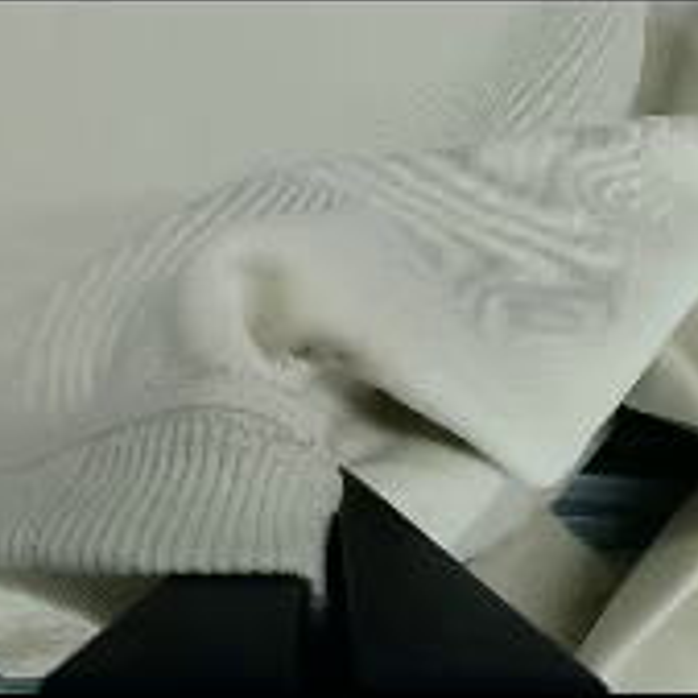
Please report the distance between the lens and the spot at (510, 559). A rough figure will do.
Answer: The depth is 45cm.
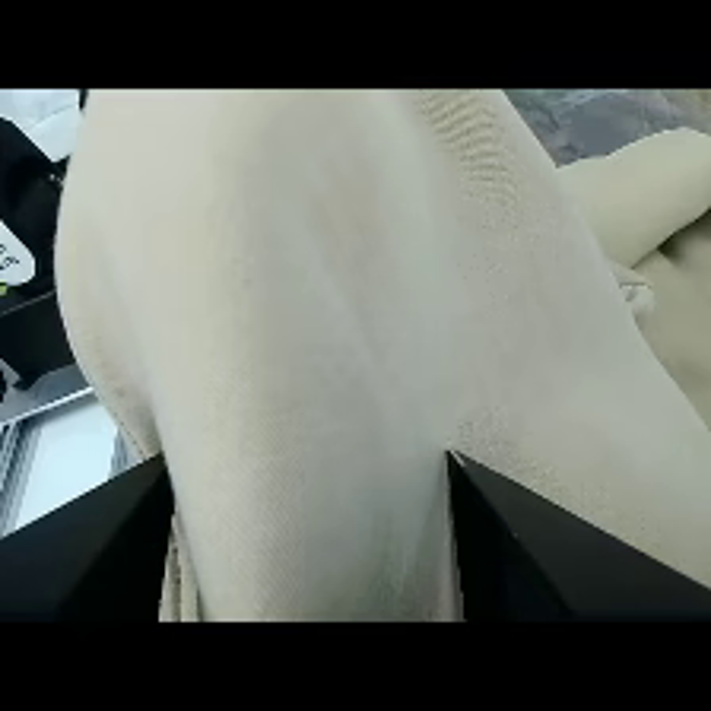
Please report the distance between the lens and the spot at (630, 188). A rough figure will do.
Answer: The depth is 40cm.
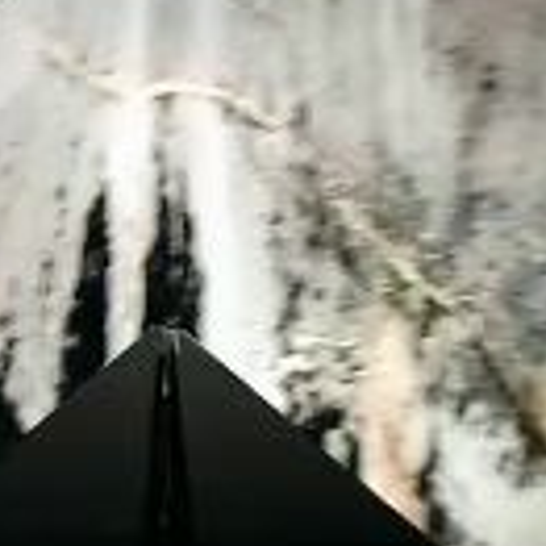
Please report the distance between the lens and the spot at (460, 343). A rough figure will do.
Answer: The depth is 45cm.
